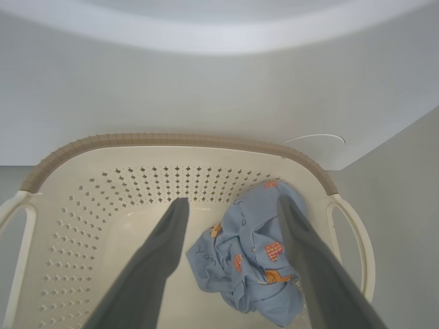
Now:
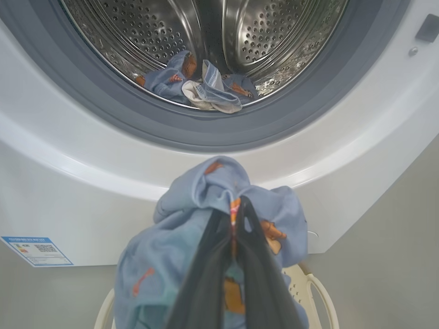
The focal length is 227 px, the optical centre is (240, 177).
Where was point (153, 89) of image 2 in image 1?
out of view
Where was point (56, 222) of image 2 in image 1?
out of view
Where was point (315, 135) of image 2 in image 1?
out of view
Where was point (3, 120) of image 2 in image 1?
out of view
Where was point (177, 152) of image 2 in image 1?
out of view
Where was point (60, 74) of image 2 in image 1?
out of view
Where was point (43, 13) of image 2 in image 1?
out of view
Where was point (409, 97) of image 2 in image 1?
out of view
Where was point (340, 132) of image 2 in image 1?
out of view
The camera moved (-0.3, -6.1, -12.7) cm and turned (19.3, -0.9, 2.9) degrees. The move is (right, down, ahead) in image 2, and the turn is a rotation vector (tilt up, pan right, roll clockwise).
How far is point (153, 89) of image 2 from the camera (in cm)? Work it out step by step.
In image 1: out of view, so can't triangulate
Estimated depth ≈ 30.3 cm
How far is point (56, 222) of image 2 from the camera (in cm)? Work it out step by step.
In image 1: out of view, so can't triangulate
Estimated depth ≈ 30.6 cm
